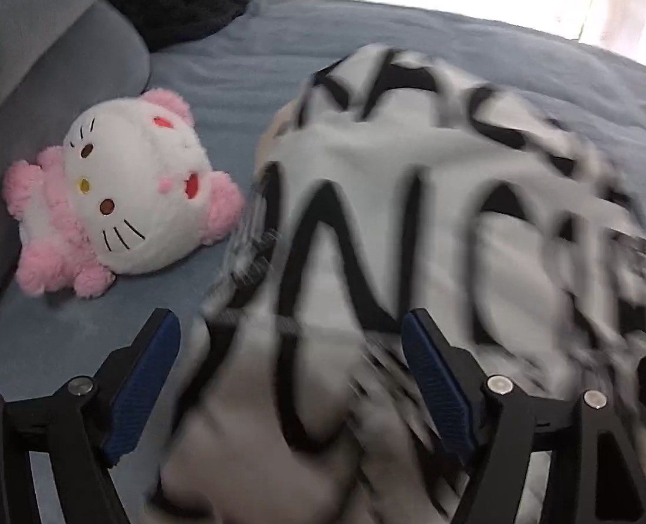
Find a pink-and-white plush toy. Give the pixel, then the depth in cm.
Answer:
(125,206), 25.6 cm

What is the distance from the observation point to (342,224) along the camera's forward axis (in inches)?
5.72

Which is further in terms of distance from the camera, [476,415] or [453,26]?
[453,26]

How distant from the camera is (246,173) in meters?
0.389

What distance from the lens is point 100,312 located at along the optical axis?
28.6 cm

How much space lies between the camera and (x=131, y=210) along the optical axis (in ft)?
0.846

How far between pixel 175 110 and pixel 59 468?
13.17 inches

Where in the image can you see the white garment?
(448, 253)

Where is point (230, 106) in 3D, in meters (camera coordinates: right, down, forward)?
(-0.129, -0.218, 0.465)

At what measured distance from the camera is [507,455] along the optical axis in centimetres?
5.9

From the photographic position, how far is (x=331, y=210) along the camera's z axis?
148 millimetres

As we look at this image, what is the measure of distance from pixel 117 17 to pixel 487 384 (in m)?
0.610

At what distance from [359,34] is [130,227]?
56.9 cm

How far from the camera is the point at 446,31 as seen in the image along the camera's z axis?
598 millimetres

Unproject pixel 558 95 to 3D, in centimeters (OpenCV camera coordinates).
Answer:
(41.5, -27.0, 47.7)

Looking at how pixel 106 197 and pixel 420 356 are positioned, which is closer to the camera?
pixel 420 356

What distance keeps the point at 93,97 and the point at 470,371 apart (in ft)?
1.649

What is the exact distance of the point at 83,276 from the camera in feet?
0.903

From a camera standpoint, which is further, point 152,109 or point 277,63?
point 277,63
